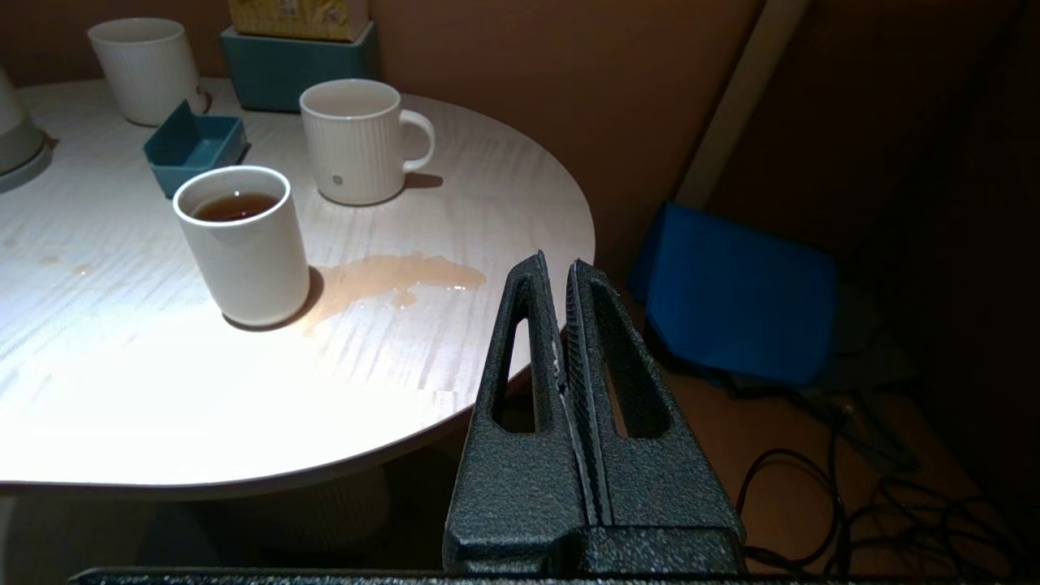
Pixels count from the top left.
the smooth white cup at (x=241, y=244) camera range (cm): 34
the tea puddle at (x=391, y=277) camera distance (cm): 45
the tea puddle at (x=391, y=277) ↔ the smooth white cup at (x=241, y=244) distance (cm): 13
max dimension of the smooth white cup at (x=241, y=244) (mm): 118
